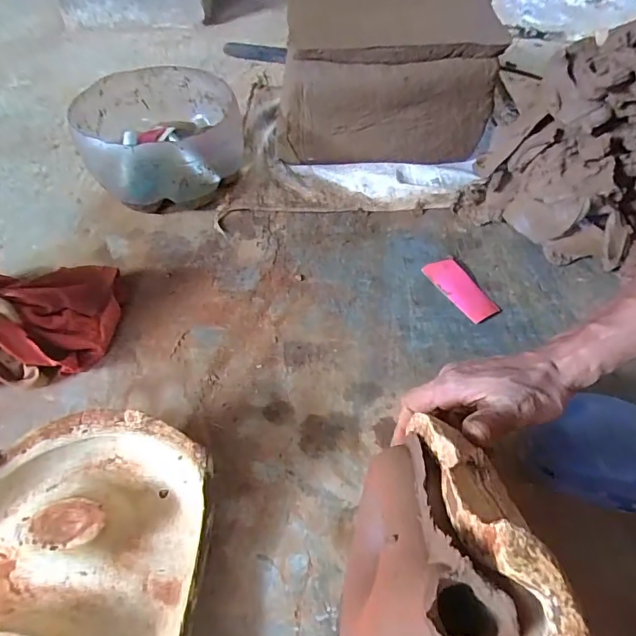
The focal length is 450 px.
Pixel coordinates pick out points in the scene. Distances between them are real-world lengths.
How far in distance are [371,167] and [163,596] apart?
0.62 metres

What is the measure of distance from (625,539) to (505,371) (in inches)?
9.55

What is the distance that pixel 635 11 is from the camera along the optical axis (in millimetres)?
1203

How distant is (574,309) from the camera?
571 mm

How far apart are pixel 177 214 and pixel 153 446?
15.58 inches

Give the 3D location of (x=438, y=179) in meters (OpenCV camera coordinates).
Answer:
(0.193, -0.221, 0.712)

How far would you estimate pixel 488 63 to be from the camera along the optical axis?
0.62 metres

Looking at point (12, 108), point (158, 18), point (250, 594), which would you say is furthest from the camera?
point (158, 18)

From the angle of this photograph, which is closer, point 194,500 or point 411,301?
point 194,500

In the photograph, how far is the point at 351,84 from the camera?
63.5cm

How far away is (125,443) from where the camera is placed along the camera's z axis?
0.41 metres

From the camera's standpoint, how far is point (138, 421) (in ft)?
1.34

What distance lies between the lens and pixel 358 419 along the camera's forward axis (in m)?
0.49

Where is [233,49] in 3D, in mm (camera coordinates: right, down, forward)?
(-195, -621, 1029)

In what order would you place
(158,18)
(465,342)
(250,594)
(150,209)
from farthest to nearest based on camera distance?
(158,18)
(150,209)
(465,342)
(250,594)

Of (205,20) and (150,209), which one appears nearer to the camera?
(150,209)

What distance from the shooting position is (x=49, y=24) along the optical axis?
1116 millimetres

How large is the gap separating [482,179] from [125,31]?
3.240 ft

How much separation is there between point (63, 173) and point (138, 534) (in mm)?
626

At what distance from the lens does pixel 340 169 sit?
0.73m

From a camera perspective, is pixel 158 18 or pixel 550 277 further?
pixel 158 18

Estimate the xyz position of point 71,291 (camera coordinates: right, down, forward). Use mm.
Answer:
(-294, -32, 529)

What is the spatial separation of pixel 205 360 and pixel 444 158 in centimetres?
52.0
